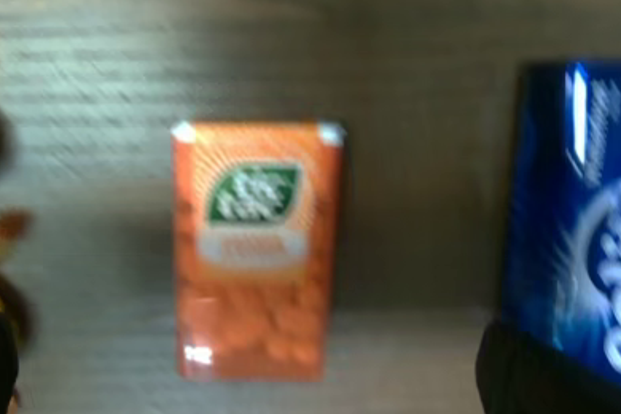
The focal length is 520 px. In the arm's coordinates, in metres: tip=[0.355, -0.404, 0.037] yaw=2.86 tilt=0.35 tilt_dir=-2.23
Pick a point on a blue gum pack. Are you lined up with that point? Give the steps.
Blue gum pack: at (618, 225)
Going straight down, the gripper lands at: (229, 295)
Error right in the picture ≈ 0.084 m
Error up in the picture ≈ 0.019 m
Picture right, in the arm's axes = (cos(yaw), sin(yaw)) = (cos(2.86), sin(2.86)) = (-0.961, 0.278)
Picture up, in the arm's axes = (-sin(yaw), cos(yaw)) = (-0.278, -0.961)
Move = error right × picture right + error up × picture up = 0.084 × (-0.961, 0.278) + 0.019 × (-0.278, -0.961) = (-0.086, 0.005) m
Target = tip + move = (0.355, -0.404) + (-0.086, 0.005) = (0.269, -0.399) m
Distance to move = √((-0.086)² + 0.005²) = 0.086 m
Lined up (within 0.02 m)? 0.086 ≥ 0.02, so no
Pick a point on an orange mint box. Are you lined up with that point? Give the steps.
Orange mint box: at (252, 249)
Going straight down, the gripper lands at: (229, 295)
Error right in the picture ≈ 0.005 m
Error up in the picture ≈ 0.011 m
Picture right, in the arm's axes = (cos(yaw), sin(yaw)) = (cos(2.86), sin(2.86)) = (-0.961, 0.278)
Picture up, in the arm's axes = (-sin(yaw), cos(yaw)) = (-0.278, -0.961)
Move = error right × picture right + error up × picture up = 0.005 × (-0.961, 0.278) + 0.011 × (-0.278, -0.961) = (-0.008, -0.009) m
Target = tip + move = (0.355, -0.404) + (-0.008, -0.009) = (0.347, -0.413) m
Distance to move = √((-0.008)² + (-0.009)²) = 0.012 m
Lined up (within 0.02 m)? 0.012 < 0.02, so yes
